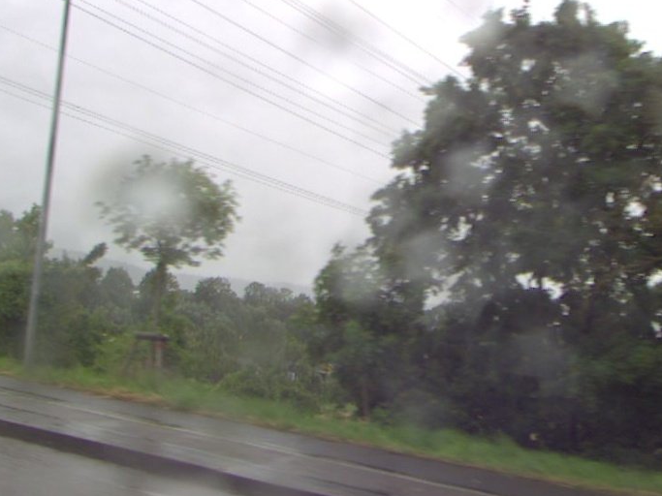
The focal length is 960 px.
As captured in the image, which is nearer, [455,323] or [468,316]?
[468,316]

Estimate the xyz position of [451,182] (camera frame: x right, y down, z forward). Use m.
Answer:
(2.17, -1.11, 17.29)

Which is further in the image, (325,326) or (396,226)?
(396,226)

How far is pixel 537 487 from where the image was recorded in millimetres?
10780

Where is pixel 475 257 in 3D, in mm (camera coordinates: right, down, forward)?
(3285, 204, 21622)

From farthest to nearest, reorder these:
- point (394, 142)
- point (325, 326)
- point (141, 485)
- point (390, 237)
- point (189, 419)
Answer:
point (394, 142) > point (390, 237) > point (325, 326) > point (189, 419) > point (141, 485)

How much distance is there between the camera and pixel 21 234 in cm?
2728

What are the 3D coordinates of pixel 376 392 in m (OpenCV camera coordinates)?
(0.82, 2.44, 16.64)

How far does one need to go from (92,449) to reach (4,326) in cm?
1348

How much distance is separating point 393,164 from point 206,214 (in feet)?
16.3

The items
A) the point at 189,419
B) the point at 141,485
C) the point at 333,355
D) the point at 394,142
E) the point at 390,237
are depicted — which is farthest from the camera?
the point at 394,142

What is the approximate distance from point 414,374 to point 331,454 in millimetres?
7775

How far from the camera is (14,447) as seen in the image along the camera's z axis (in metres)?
10.4

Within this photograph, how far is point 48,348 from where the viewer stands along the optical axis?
22.0 metres

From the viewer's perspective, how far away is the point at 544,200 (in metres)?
17.6

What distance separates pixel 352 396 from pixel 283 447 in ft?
21.0

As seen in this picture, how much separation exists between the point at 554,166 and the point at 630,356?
173 inches

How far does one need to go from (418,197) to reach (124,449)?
8.78 m

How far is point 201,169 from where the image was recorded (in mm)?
15790

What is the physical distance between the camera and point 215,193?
1535cm

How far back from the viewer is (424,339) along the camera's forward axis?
19992 millimetres

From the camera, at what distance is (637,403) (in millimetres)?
15714

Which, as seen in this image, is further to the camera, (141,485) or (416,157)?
(416,157)
